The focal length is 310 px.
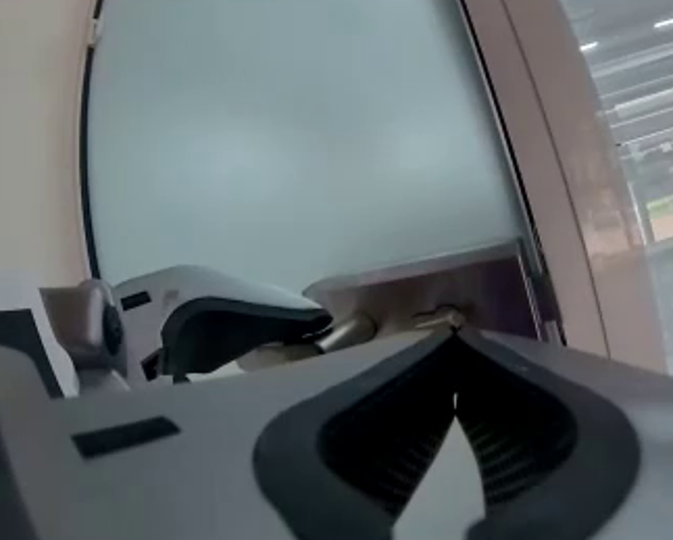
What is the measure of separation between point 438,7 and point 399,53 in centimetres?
5.2

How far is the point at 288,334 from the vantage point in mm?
223

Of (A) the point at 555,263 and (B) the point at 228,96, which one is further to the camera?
(B) the point at 228,96

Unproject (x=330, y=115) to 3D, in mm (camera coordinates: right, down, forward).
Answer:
(-12, -138, 275)

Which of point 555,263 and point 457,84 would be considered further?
point 457,84

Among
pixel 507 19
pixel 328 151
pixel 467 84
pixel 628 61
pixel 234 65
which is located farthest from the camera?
pixel 234 65

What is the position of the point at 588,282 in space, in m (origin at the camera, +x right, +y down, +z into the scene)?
(0.146, 0.017, 0.153)

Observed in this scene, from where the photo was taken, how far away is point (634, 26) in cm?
9.1

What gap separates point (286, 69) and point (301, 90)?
3.5cm

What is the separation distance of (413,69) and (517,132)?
0.369ft

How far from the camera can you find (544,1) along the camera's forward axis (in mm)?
118

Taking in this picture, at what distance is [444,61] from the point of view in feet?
0.649

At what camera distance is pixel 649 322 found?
0.138 meters

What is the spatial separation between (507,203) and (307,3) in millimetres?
288

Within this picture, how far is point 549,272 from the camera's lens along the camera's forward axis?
0.547 feet

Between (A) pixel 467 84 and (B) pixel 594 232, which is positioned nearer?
(B) pixel 594 232

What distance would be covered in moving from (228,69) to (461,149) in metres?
0.310

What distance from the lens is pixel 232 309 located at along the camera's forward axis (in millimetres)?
201

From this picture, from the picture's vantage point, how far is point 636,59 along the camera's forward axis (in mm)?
99

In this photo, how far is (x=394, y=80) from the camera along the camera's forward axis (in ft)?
0.749

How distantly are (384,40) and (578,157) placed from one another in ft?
0.632

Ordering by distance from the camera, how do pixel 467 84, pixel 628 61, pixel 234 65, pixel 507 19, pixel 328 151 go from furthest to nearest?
1. pixel 234 65
2. pixel 328 151
3. pixel 467 84
4. pixel 507 19
5. pixel 628 61

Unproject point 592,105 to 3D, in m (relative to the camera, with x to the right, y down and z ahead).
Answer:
(0.144, -0.090, 0.123)
